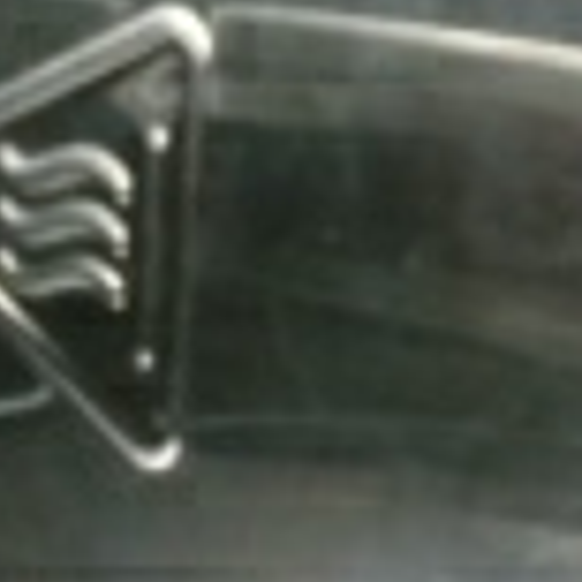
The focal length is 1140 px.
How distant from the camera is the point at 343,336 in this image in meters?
0.08

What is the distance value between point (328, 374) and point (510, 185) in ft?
0.06

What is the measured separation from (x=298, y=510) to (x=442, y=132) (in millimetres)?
30

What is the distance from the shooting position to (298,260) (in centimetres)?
7.9

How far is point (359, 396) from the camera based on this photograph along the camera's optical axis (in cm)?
7.9

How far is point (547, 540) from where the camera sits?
75 millimetres

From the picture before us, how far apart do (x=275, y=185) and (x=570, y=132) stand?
0.02m

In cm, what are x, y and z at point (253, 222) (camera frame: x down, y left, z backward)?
(-0.5, 0.3, -8.0)

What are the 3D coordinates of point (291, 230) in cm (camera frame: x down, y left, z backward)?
(-0.4, 0.0, -7.8)

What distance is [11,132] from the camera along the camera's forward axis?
8.7 centimetres

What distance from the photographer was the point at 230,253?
0.08 meters

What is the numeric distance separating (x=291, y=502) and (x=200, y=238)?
0.80 inches

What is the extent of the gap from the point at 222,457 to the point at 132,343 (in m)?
0.01

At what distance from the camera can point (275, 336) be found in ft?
0.27

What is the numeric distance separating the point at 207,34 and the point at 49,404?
0.03 meters

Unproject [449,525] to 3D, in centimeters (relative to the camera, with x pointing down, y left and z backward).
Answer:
(1.6, -1.1, -7.8)

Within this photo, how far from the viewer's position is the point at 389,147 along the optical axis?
7.4 cm

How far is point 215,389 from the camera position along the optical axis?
0.08 meters
